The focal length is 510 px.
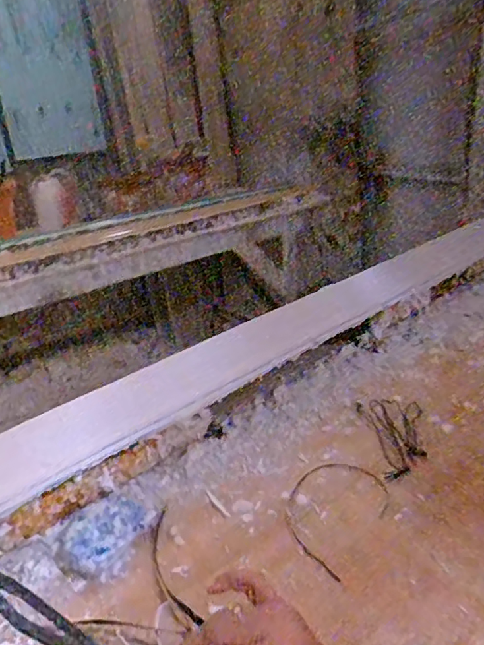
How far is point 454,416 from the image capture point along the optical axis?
682 millimetres

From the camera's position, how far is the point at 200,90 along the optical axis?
7.279 feet

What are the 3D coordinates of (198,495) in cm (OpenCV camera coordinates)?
(-4.9, 19.4, 57.8)

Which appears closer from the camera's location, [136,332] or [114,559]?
[114,559]

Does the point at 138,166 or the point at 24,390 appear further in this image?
the point at 24,390

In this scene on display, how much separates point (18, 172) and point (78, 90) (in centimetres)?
66.0

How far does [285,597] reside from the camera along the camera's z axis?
18.27 inches

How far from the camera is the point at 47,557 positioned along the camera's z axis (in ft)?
1.674

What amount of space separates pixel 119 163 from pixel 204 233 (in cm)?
65.1

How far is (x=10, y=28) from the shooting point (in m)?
1.942

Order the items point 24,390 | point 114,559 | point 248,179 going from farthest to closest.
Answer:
1. point 24,390
2. point 248,179
3. point 114,559

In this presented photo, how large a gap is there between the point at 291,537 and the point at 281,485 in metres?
0.073

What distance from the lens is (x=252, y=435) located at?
66.5 centimetres

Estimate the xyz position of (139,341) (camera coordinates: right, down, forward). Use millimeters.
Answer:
(-466, 88, 2317)

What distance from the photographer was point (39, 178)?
175.8cm

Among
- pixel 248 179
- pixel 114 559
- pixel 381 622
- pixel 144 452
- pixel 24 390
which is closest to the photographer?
pixel 381 622

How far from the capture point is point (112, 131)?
223.4 cm

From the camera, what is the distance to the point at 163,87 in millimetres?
2133

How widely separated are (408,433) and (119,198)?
1.721 metres

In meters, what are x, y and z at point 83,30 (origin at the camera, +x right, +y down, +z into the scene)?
(-0.650, -1.199, 2.066)

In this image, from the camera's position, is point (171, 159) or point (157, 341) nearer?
point (171, 159)

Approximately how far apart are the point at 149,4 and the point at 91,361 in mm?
1533

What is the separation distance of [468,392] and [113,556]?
520 mm
